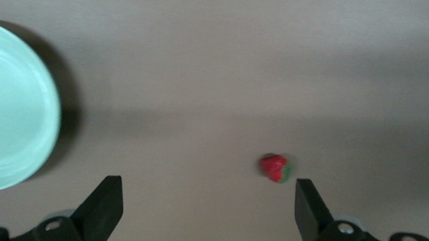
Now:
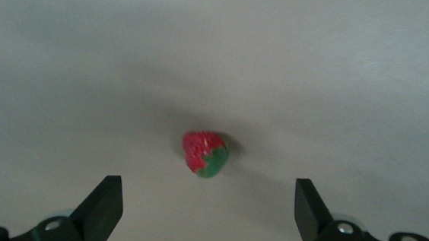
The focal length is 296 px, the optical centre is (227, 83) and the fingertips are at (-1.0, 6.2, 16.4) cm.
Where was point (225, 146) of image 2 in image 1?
[292, 163]
